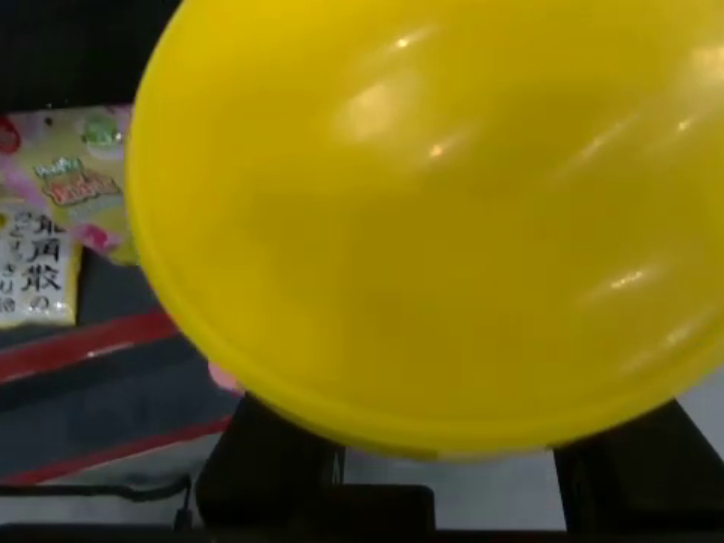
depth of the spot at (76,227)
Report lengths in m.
~0.563 m

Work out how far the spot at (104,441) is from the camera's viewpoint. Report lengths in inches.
~37.6 in

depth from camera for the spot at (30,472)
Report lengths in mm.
~968 mm

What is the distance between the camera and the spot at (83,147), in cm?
~49.1 cm

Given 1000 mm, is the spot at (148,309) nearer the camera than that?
yes

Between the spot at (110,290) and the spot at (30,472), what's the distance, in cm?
~58.2 cm

